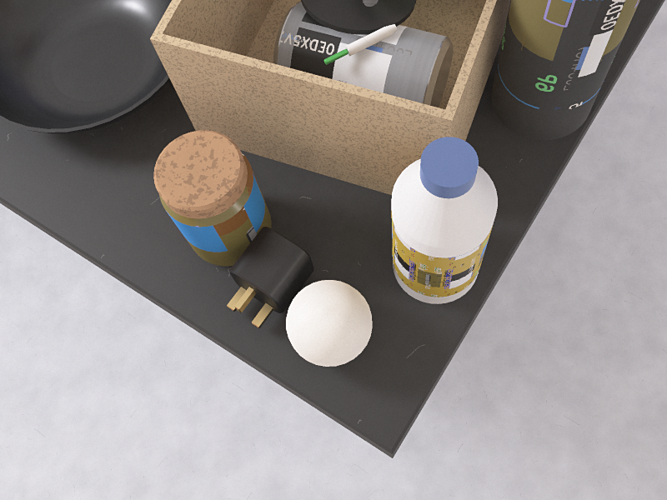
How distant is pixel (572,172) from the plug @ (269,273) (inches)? 37.8
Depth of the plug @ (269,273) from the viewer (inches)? 18.3
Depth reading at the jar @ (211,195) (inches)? 16.9
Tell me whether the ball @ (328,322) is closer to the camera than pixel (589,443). Yep
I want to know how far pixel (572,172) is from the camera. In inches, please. 50.5
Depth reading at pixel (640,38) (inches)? 22.5
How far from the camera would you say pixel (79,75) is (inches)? 23.1
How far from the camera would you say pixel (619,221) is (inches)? 48.8
